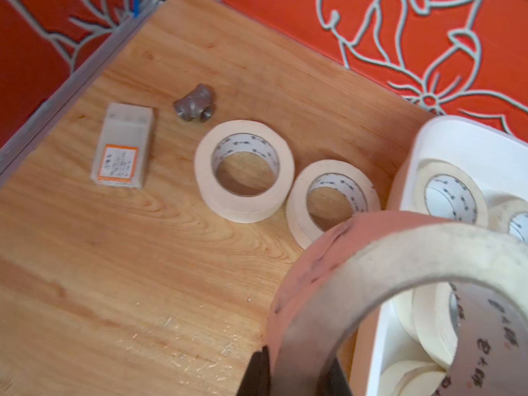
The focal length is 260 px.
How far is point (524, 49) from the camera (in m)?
0.356
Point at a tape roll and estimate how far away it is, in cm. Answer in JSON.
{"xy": [238, 136], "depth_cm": 32.0}
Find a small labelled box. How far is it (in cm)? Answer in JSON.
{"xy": [120, 158], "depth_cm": 29.2}
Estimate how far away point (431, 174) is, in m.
0.356
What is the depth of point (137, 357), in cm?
25.3
